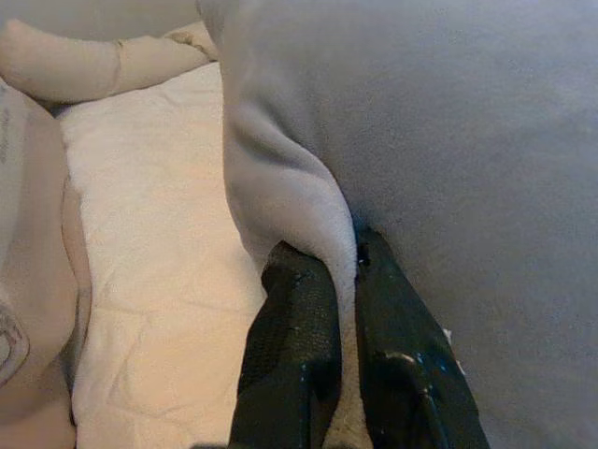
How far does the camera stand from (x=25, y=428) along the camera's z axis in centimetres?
28.0

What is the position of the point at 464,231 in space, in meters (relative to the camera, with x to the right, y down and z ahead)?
(0.037, 0.001, 0.090)

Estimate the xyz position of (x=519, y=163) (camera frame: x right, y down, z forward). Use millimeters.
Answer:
(49, -14, 89)

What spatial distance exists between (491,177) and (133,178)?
2.269 ft

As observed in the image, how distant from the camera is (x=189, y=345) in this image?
1.271 ft

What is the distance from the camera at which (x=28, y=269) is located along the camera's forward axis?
1.366ft

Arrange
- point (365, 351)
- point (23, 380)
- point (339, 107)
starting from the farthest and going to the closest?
point (23, 380)
point (339, 107)
point (365, 351)

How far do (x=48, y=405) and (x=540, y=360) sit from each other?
0.37 meters

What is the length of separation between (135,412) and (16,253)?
22.0cm

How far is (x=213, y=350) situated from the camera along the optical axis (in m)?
0.38

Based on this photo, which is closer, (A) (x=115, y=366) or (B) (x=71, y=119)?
(A) (x=115, y=366)

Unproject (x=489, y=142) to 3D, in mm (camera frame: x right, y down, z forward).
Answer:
(43, -20, 91)

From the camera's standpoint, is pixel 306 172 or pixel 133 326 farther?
pixel 133 326

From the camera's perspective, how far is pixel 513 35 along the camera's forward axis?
9.8 cm

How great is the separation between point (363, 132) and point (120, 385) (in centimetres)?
36.7

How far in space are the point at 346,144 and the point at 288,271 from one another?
4.2 centimetres

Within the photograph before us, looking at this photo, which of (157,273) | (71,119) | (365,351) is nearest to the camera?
(365,351)

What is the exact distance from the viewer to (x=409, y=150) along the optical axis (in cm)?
9.6

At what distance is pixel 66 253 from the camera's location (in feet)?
1.68

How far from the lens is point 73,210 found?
2.017 ft

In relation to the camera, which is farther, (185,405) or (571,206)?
(185,405)

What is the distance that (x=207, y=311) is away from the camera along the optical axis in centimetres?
41.9
